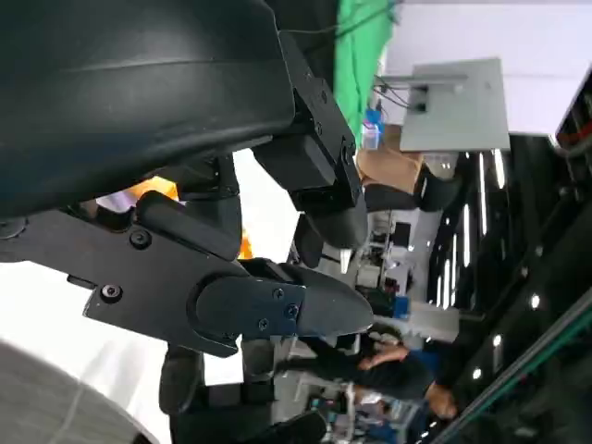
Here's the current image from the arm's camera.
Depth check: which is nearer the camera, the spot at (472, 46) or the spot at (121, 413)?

The spot at (121, 413).

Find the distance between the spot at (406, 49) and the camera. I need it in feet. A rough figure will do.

7 ft.

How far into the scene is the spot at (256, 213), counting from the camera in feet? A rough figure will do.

2 ft.

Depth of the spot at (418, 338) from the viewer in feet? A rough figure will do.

19 ft.

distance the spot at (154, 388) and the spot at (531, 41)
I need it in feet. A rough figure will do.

8 ft.

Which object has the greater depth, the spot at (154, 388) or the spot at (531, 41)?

The spot at (531, 41).

